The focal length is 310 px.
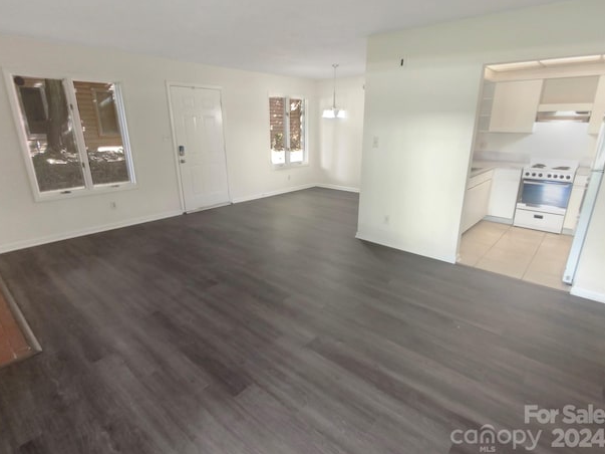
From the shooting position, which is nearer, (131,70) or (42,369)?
(42,369)

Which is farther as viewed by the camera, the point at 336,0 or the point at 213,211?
the point at 213,211

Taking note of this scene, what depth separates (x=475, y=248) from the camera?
4219 millimetres

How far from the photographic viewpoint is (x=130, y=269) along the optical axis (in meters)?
3.70

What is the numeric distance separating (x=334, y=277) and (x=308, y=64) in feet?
13.7

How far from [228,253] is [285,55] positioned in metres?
3.22

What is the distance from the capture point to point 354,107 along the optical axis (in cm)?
732

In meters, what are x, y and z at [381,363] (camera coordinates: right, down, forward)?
(0.57, 0.97, 2.24)

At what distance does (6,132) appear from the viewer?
3.94 meters

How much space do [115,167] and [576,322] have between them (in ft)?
20.2

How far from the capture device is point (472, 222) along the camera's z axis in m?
4.85

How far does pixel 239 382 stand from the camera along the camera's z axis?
2.09m

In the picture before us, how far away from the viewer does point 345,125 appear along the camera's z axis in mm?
7628

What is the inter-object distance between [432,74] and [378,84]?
0.67 metres

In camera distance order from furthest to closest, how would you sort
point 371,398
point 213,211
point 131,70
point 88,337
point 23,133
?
point 213,211 → point 131,70 → point 23,133 → point 88,337 → point 371,398

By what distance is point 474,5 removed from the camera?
2.76 meters

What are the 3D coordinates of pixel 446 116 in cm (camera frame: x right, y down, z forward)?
(163, -125, 349)

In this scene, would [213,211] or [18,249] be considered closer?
[18,249]

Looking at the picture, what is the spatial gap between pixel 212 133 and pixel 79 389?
497 centimetres

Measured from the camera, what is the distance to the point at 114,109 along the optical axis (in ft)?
15.9

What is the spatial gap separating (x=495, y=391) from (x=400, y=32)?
12.0 ft

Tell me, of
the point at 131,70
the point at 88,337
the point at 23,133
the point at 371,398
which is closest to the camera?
the point at 371,398

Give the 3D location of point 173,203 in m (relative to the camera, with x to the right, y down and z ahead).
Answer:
(-2.38, -0.44, 5.79)
